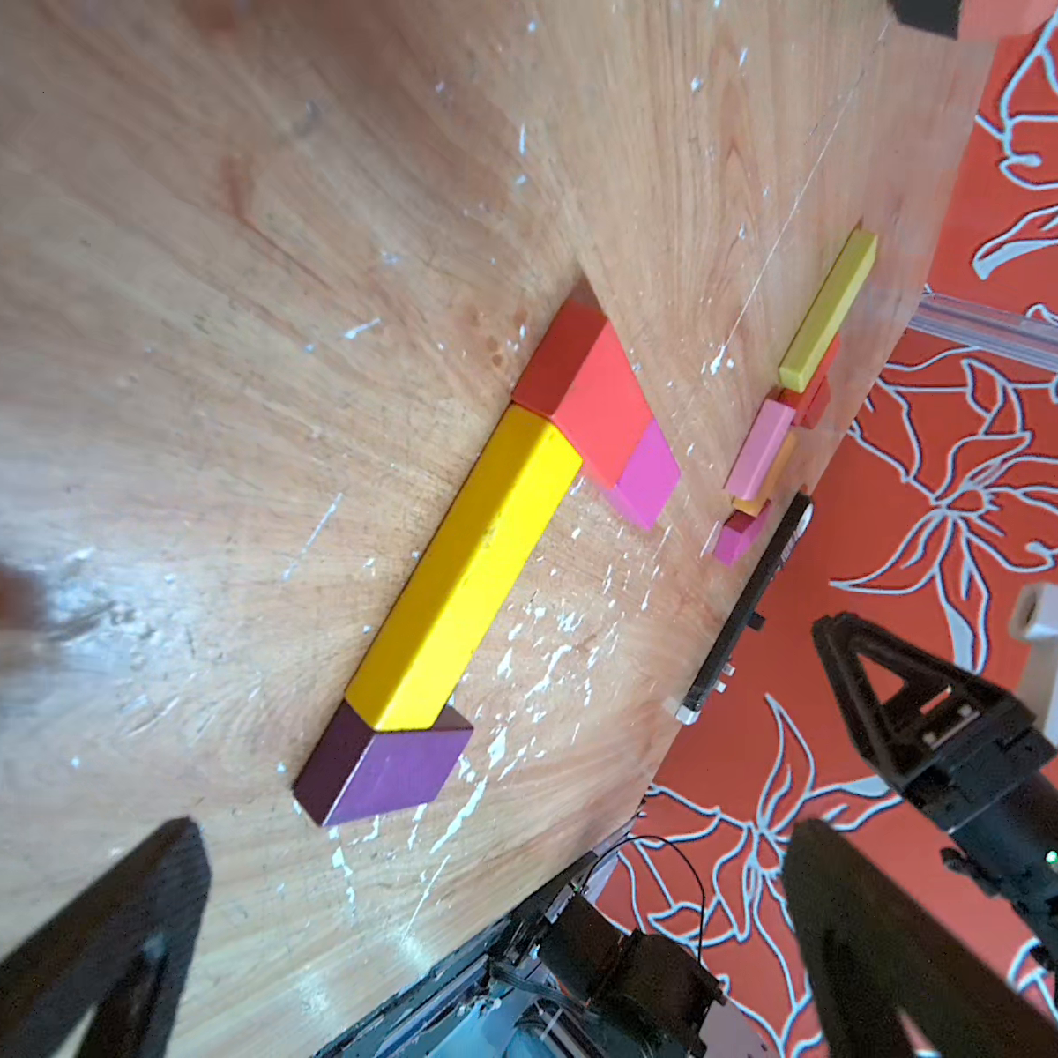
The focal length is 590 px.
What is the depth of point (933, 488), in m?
0.747
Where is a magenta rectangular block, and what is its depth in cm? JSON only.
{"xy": [368, 773], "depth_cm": 16.3}
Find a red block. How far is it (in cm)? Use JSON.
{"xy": [579, 387], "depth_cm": 16.0}
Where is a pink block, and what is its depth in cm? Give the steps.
Location: (650, 479)
Edges: (624, 516), (670, 448)
Span in the image = sqrt((670 - 624)^2 + (516 - 448)^2) = 82 px
True span ≈ 3.1 cm
Depth = focal length * true span / span in the image = 590 * 3.1 / 82 = 22.3 cm
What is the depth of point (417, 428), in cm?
13.9
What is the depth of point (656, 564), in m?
0.344
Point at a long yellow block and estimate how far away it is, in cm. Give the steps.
Location: (520, 479)
Edges: (377, 729), (552, 424)
Span in the image = sqrt((552 - 377)^2 + (729 - 424)^2) = 352 px
True span ≈ 8.9 cm
Depth = focal length * true span / span in the image = 590 * 8.9 / 352 = 14.9 cm
